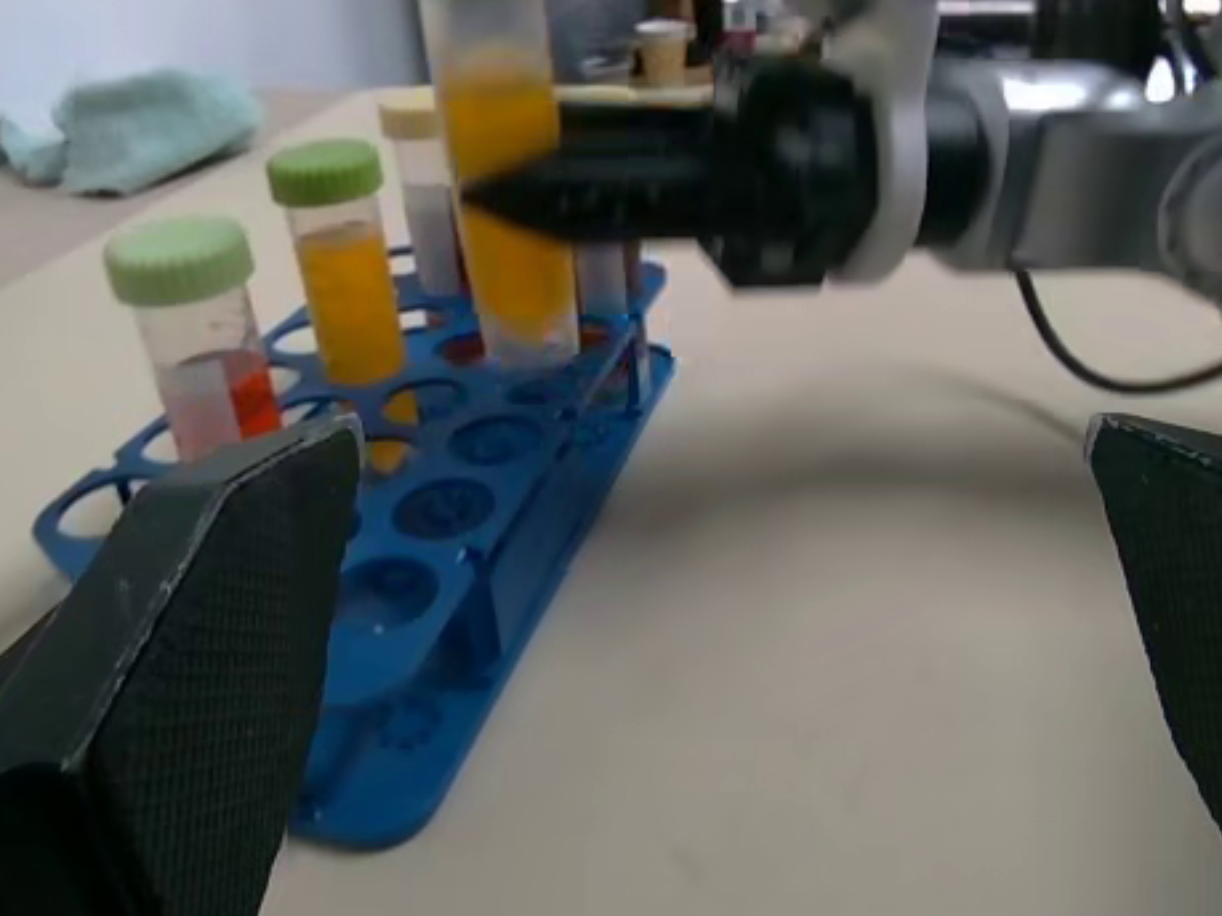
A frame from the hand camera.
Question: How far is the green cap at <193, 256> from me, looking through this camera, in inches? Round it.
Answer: Approx. 10 inches

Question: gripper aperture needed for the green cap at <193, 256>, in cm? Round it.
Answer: Approx. 3 centimeters

